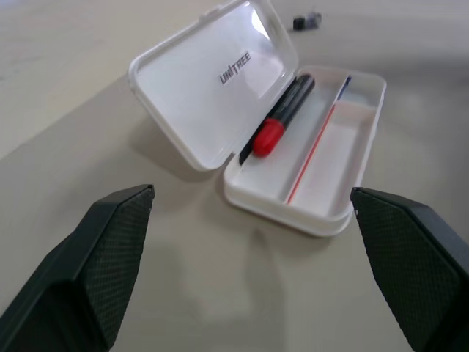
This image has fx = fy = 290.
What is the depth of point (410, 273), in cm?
7.0
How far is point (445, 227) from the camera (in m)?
0.067
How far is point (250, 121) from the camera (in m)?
0.234
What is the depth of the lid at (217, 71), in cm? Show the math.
Physical span ≈ 8.9 cm
Edge pixels: (189, 27), (254, 129)
Span in the image = sqrt((254 - 189)^2 + (129 - 27)^2) = 121 px
Depth = focal length * physical span / span in the image = 290 * 8.9 / 121 = 21.3 cm
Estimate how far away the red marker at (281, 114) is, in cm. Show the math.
Physical span ≈ 1.8 cm
Edge pixels: (273, 109), (291, 120)
Span in the image = sqrt((291 - 273)^2 + (120 - 109)^2) = 21 px
Depth = focal length * physical span / span in the image = 290 * 1.8 / 21 = 24.9 cm
